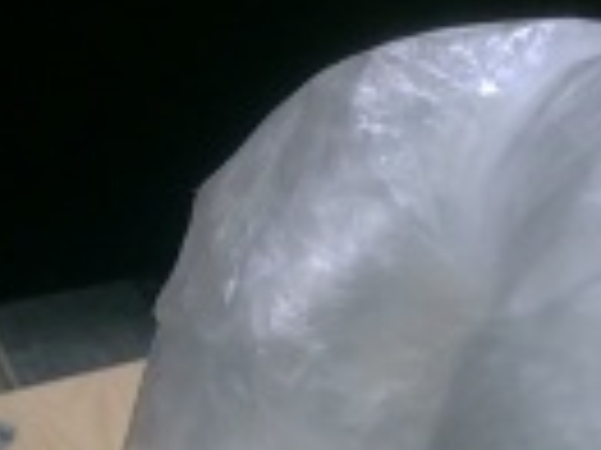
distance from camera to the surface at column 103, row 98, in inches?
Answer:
About 46 inches.
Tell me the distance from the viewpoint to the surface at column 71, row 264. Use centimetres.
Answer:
Estimated at 126 centimetres.
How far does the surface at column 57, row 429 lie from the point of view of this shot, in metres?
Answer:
Approximately 0.55 metres.
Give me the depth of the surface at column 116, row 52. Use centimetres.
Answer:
Around 115 centimetres.
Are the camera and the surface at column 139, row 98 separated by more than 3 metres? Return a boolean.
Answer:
false
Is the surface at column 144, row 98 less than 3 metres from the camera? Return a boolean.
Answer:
true
